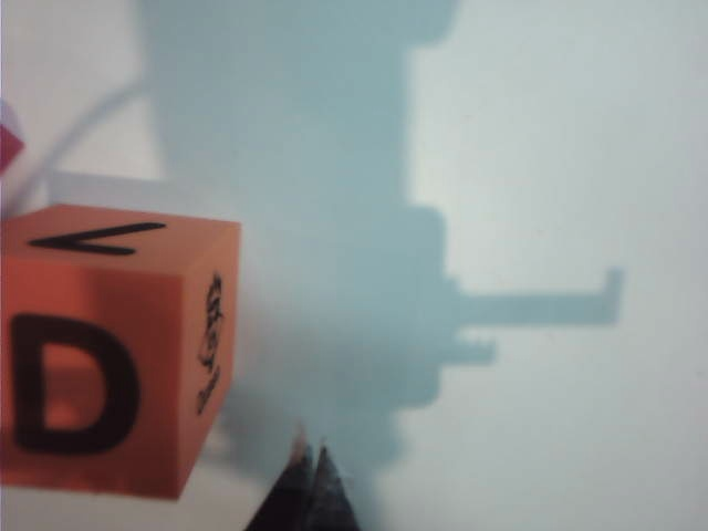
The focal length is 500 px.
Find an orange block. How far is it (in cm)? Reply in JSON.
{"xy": [118, 298], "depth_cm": 9.7}
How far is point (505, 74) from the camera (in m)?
0.141
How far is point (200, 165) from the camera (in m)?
0.144
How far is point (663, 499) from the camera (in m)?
0.180
